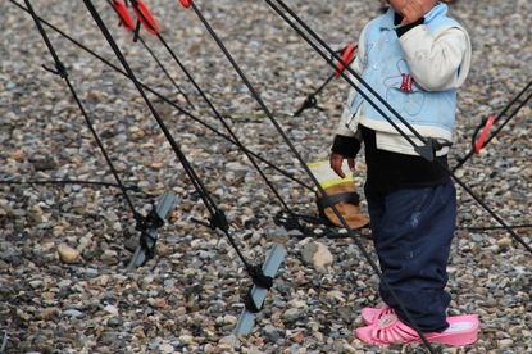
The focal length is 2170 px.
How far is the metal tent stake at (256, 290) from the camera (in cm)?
642.6
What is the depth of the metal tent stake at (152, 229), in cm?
744.5
